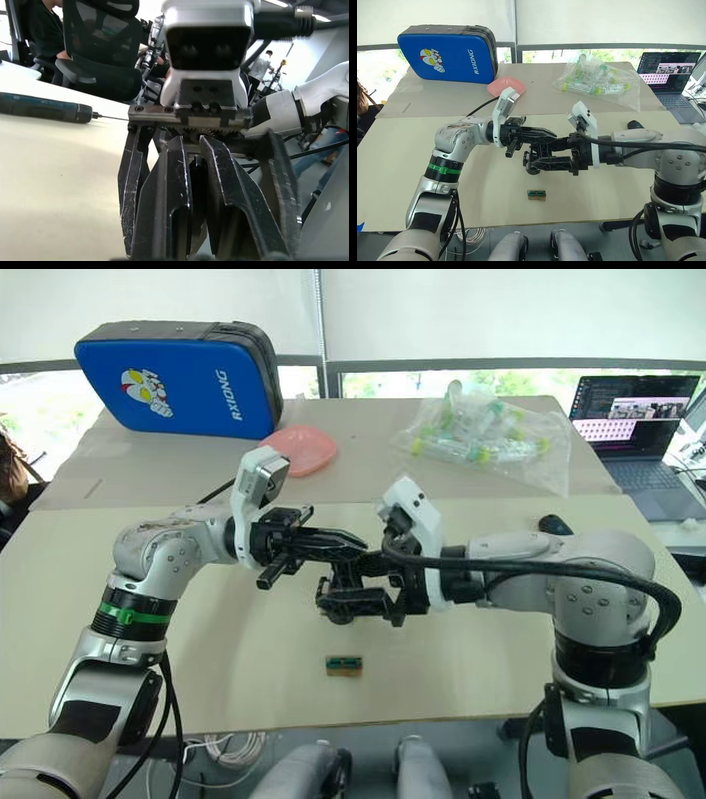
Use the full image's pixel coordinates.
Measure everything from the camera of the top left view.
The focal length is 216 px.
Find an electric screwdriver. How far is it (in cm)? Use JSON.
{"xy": [44, 106], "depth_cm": 40.6}
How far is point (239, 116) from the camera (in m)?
0.120
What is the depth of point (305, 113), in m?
0.260
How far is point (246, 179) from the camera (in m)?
0.066
